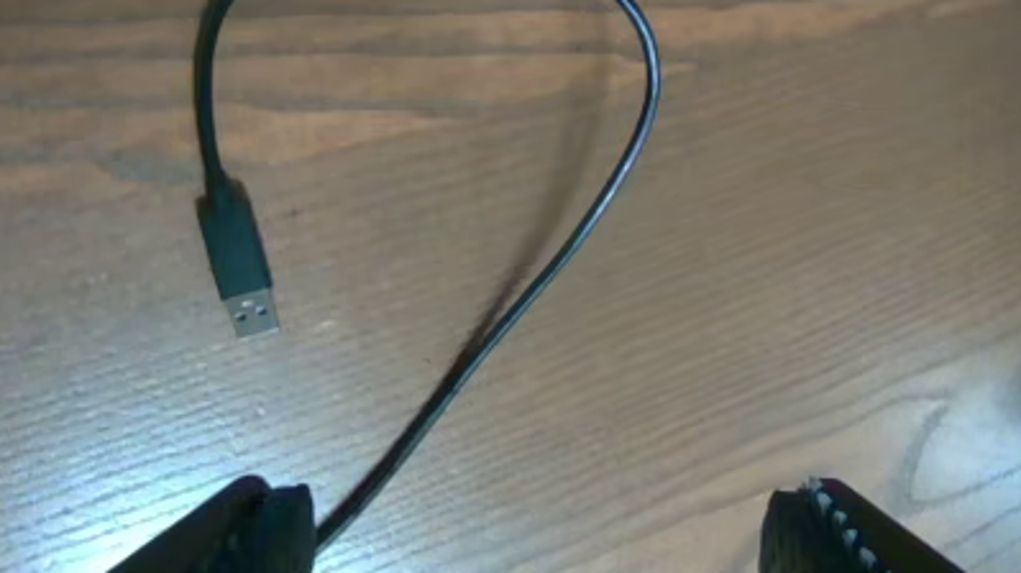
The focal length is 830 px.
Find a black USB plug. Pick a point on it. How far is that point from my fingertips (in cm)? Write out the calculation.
Where the fingertips would meet: pixel (532, 528), depth: about 9.5 cm
Black USB plug: pixel (231, 231), depth: about 24.5 cm
Forward = object depth - fingertip depth = 24.5 - 9.5 = 15.0 cm
Right of the fingertips: about -9.0 cm
Down from the fingertips: about -3.4 cm
Distance = sqrt(forward^2 + right^2 + down^2) = sqrt(15.0^2 + (-9.0)^2 + (-3.4)^2) = 17.8 cm
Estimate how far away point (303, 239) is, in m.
0.257
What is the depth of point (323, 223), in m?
0.260
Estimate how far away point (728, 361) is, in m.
0.335
